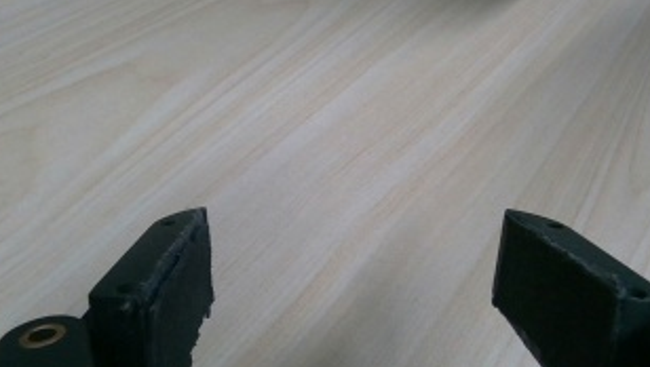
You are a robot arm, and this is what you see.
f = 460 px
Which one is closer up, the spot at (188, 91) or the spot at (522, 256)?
The spot at (522, 256) is the nearer one.
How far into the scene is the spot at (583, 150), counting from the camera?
It's 200 mm away.
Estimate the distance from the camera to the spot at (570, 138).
I'd say 203 mm.
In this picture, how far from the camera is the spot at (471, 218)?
About 171 mm.
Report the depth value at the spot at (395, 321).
About 145 mm.
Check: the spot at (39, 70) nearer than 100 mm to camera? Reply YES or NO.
NO
